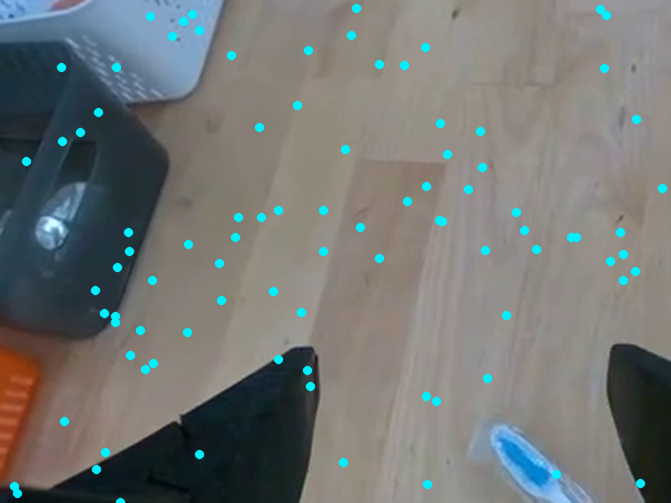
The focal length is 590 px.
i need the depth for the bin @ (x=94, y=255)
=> 30.9 centimeters.
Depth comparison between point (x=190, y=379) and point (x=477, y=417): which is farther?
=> Point (x=190, y=379).
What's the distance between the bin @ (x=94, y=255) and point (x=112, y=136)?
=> 6.1 centimeters.
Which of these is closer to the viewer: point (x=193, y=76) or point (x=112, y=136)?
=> Point (x=112, y=136).
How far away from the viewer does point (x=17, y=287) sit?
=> 27.5 centimeters.
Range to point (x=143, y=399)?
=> 30.4 centimeters.
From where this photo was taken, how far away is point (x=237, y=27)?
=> 38.0 centimeters.
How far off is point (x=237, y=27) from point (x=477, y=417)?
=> 28.2 centimeters.
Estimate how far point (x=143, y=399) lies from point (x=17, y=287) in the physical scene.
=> 7.9 centimeters.
